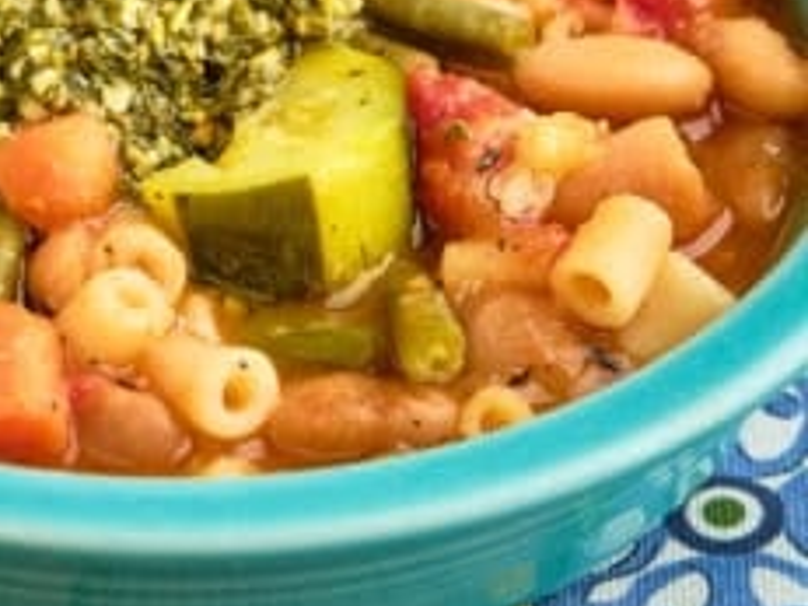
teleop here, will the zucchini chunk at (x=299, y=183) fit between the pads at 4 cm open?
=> Yes
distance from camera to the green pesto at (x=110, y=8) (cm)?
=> Roughly 51.8 cm
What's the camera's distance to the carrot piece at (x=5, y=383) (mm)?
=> Roughly 483 mm
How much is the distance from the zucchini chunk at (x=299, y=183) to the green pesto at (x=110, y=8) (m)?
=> Roughly 0.031 m
